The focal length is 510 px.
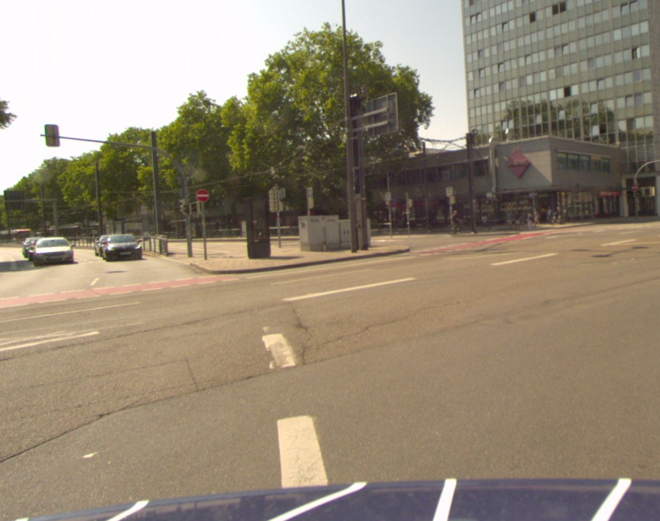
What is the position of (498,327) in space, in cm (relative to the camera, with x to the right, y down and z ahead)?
(237, 95, 690)

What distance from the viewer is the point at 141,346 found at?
26.7 ft

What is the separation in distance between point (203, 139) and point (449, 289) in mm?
66064

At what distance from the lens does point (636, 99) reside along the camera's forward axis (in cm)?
5263

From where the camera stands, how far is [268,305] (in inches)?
415

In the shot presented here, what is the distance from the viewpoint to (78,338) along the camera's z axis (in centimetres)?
914

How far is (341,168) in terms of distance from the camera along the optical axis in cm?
5298

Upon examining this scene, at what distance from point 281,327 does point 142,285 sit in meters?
10.6

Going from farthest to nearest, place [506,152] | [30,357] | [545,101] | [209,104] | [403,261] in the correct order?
[209,104] > [545,101] > [506,152] > [403,261] > [30,357]

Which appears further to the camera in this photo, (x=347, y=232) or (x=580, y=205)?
(x=580, y=205)

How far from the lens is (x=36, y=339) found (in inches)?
376

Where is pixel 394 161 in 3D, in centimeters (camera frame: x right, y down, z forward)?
(717, -1047, 5381)

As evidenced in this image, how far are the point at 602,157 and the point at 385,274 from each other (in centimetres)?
4890

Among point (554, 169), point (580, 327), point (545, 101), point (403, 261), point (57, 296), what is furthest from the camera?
point (545, 101)

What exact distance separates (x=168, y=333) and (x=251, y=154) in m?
53.4

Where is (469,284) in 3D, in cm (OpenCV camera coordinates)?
(306, 53, 1073)

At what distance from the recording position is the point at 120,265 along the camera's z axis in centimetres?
2838

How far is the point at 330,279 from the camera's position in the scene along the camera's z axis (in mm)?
14641

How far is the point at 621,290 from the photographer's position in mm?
8774

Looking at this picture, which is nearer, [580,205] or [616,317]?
[616,317]

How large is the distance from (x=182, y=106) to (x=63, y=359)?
71.0 meters

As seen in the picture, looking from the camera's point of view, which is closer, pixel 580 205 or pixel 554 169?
pixel 554 169

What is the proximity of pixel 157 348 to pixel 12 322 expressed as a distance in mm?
5597
